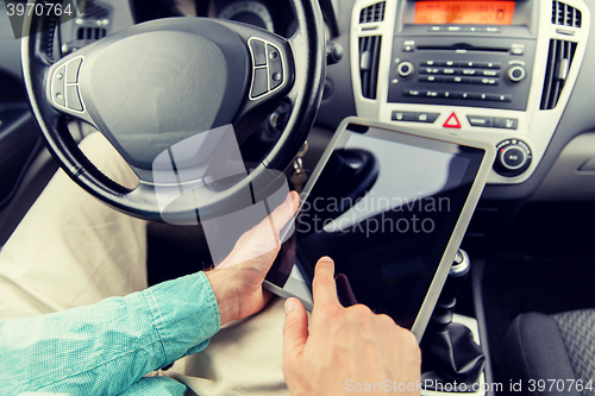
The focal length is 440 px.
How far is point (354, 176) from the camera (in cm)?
58.3
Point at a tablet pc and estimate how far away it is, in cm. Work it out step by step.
Pixel: (384, 218)
Opposite edges: (304, 301), (461, 139)
Span in pixels = √((461 − 304)² + (301 − 139)²) = 226 px
True span ≈ 27.2 cm
Distance from the camera = focal length × true span ÷ span in pixels = 440 × 27.2 ÷ 226 = 53.0 cm
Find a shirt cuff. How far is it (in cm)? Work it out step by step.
Pixel: (183, 314)
Opposite edges: (181, 357), (185, 276)
Span in pixels = √((185 − 181)² + (357 − 276)²) = 81 px
True span ≈ 8.8 cm
Distance from the camera = focal length × true span ÷ span in pixels = 440 × 8.8 ÷ 81 = 47.8 cm
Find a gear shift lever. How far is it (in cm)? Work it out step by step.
Pixel: (450, 337)
Opposite edges: (449, 382), (459, 250)
Span in pixels = √((459 − 449)² + (382 − 250)²) = 132 px
True span ≈ 16.8 cm
Distance from the camera = focal length × true span ÷ span in pixels = 440 × 16.8 ÷ 132 = 56.0 cm
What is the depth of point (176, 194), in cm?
47.5
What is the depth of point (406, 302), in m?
0.48
